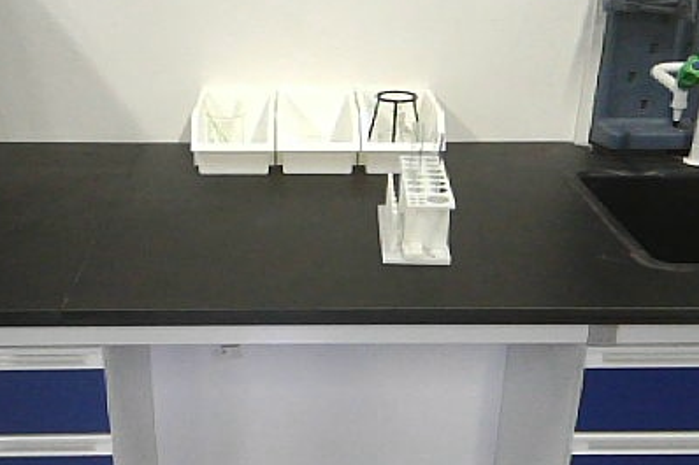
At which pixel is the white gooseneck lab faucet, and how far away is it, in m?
(675, 81), 1.447 m
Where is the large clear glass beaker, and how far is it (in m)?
(223, 127), 1.724 m
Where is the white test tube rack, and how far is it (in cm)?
(415, 220), 126.2 cm
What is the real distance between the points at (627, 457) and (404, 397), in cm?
45.1
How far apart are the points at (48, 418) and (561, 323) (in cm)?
72.8
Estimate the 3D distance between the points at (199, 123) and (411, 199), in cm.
57.9
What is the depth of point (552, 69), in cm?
173.8
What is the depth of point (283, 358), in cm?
160.7
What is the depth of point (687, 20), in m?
1.648
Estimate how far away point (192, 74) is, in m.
1.736
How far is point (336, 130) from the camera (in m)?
1.758
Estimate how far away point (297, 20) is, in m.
1.705
